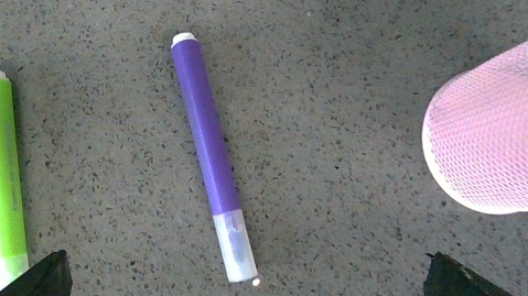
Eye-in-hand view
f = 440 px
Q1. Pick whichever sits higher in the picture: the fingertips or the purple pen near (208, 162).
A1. The purple pen near (208, 162) is higher in the picture.

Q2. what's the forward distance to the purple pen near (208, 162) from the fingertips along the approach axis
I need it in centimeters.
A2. About 12.1 centimeters, forward only.

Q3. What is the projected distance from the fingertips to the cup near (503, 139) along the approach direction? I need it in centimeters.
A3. 8.6 centimeters ahead.

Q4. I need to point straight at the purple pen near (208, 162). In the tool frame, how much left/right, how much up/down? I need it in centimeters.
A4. Go 0.6 centimeters to the left and 3.6 centimeters down.

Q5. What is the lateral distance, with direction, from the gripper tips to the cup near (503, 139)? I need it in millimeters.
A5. My estimate is 115 millimeters to the right.

